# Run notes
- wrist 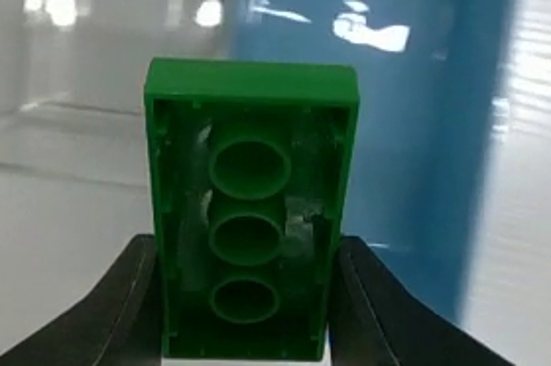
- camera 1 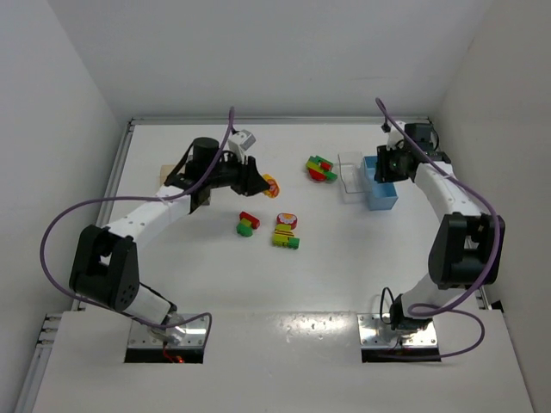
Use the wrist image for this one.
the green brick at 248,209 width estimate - 3.0 cm.
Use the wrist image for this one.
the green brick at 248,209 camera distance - 12.4 cm.
